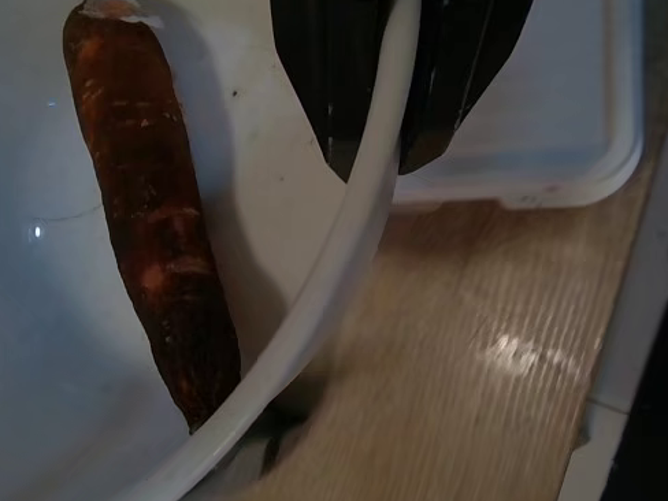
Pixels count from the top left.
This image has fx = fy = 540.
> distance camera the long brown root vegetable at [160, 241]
122 mm
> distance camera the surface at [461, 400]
191 mm
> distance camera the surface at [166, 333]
116 mm
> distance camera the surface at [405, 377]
197 mm
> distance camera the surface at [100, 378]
140 mm
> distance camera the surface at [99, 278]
153 mm
